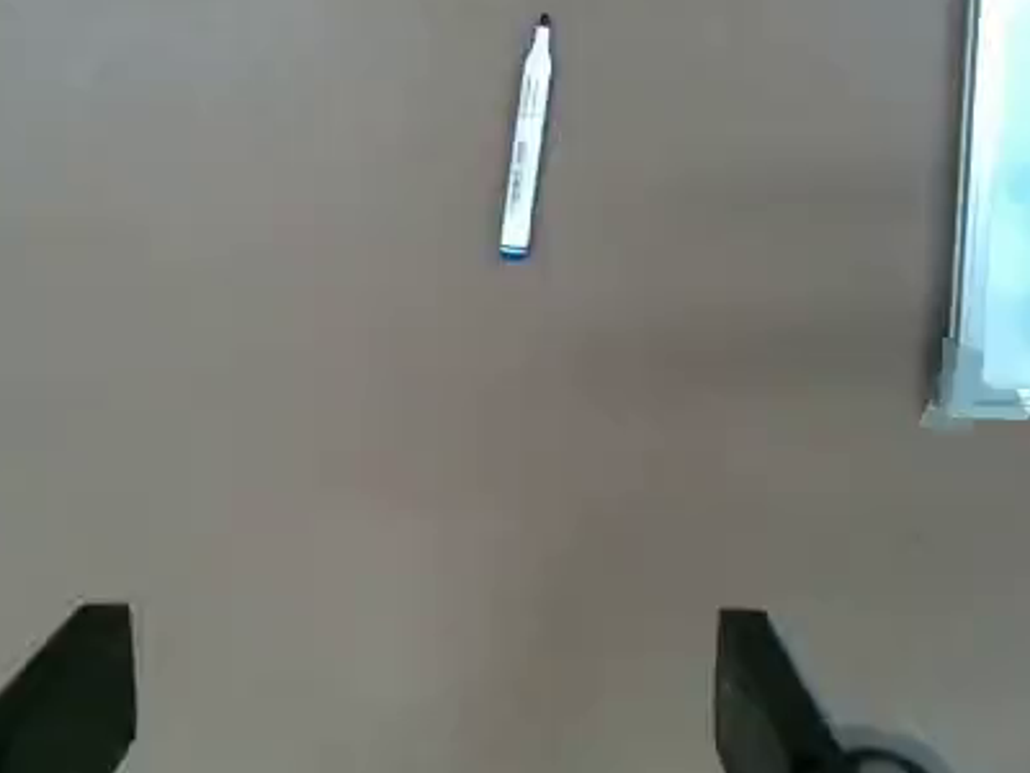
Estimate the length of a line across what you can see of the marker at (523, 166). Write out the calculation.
Real size ≈ 13.7 cm
Edge pixels: (512, 259), (543, 16)
Size in pixels = √((543 - 512)² + (259 - 16)²) = 245 px
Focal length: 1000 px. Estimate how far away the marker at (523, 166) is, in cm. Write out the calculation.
Depth = focal length × real size / size in pixels = 1000 × 13.7 / 245 = 55.9 cm
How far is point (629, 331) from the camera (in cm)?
59.3
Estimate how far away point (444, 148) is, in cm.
57.4
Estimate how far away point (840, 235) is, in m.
0.579
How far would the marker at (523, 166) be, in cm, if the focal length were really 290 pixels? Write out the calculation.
Depth = focal length × real size / size in pixels = 290 × 13.7 / 245 = 16.2 cm
